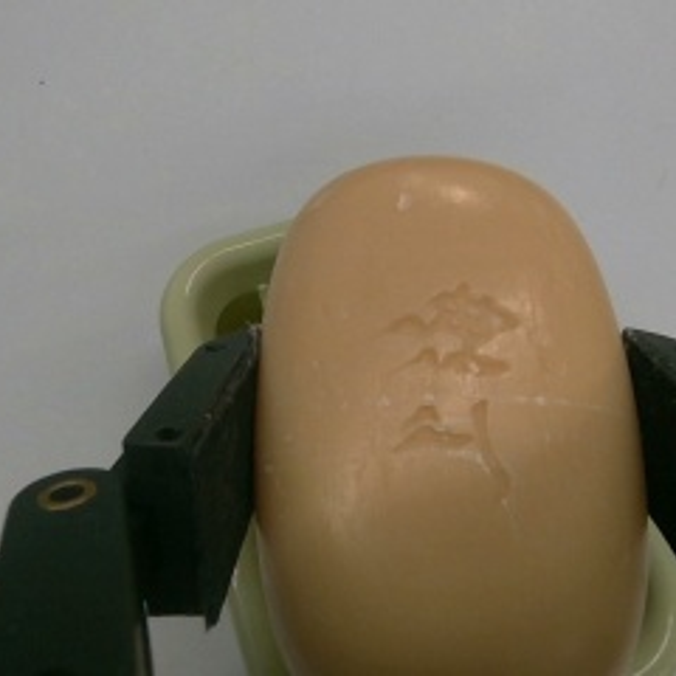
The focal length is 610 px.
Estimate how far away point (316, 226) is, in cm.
9.2
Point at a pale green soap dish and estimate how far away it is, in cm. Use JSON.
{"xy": [212, 297], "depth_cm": 14.4}
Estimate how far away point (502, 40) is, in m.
0.223
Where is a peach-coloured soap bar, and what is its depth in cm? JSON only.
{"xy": [454, 511], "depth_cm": 7.2}
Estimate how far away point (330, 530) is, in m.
0.073
